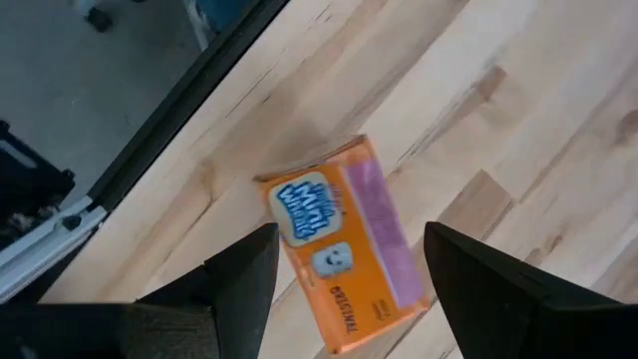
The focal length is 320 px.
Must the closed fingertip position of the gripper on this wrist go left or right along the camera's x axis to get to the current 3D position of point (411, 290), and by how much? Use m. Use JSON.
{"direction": "right", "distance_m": 0.021}

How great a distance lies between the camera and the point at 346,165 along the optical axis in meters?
0.114

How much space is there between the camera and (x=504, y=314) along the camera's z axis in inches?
2.58

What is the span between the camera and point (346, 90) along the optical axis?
0.234m

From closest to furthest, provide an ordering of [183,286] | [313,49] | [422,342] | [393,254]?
[183,286] → [393,254] → [313,49] → [422,342]

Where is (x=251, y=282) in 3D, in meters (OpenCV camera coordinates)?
(-0.018, 0.024, 0.077)

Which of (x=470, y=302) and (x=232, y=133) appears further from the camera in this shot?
(x=232, y=133)

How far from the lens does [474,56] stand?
0.776 feet

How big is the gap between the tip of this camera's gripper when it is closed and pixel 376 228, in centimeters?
1.0

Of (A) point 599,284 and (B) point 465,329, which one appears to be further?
(A) point 599,284

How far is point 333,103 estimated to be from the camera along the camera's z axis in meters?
0.234

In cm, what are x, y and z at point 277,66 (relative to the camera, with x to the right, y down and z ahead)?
(-3.4, -8.2, 23.0)

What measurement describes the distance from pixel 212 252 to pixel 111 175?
0.092 m

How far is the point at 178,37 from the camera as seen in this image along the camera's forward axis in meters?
0.746

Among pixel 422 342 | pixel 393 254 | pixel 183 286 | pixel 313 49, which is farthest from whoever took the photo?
pixel 422 342

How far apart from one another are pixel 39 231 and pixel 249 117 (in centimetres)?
15.7

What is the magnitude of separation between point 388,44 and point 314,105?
2.72 inches

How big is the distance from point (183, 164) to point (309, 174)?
0.505 ft

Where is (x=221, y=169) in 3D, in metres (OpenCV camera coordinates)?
(-0.075, -0.008, 0.234)

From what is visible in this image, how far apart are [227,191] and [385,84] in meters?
0.139

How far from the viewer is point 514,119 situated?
0.242 metres

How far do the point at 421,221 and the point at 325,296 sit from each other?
5.89 inches

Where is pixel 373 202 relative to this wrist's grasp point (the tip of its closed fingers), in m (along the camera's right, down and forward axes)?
(0.007, -0.011, 0.006)

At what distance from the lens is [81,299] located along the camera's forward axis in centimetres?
23.7

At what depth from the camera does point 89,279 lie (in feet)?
0.775

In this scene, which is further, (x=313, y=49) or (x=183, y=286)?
(x=313, y=49)

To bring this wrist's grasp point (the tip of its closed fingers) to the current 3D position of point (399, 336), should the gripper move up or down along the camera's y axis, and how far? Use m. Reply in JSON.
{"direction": "down", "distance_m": 0.104}
